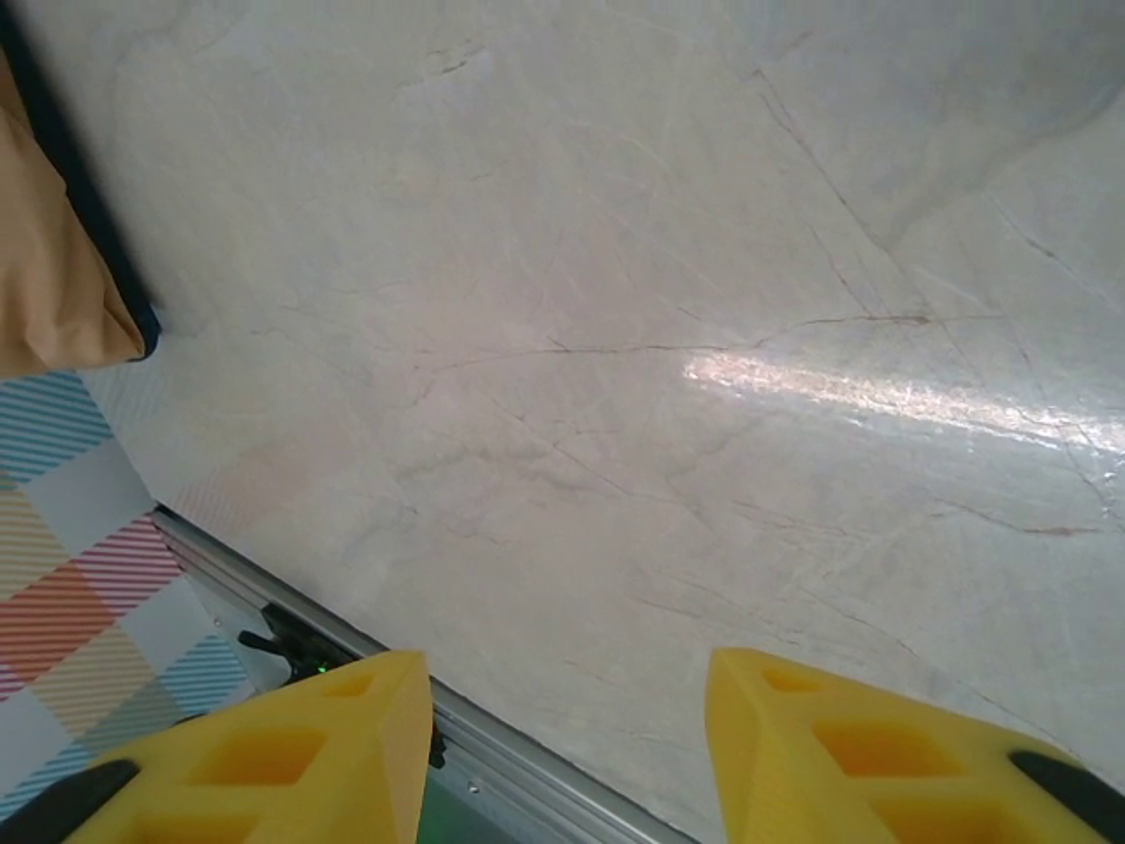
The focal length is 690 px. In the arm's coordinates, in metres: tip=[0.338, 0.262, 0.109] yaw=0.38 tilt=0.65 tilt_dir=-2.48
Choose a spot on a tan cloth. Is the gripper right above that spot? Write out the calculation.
Tan cloth: pixel (64, 317)
Where the gripper would land: (817, 370)
Offset right in the image ≈ -0.350 m
Offset up in the image ≈ -0.071 m, ignoring height (the point only appears above the landing spot because of the viewpoint)
Image right, in the arm's axes = (cos(yaw), sin(yaw)) = (cos(0.38), sin(0.38)) = (0.929, 0.371)
Image up, in the arm's axes = (-sin(yaw), cos(yaw)) = (-0.371, 0.929)
Move = offset right × image right + offset up × image up = -0.350 × (0.929, 0.371) + (-0.071) × (-0.371, 0.929) = (-0.299, -0.196) m
New position = tip + move = (0.338, 0.262) + (-0.299, -0.196) = (0.039, 0.066) m
Length of the move = √((-0.299)² + (-0.196)²) = 0.358 m
Lined up (within 0.02 m)? 0.358 ≥ 0.02, so no
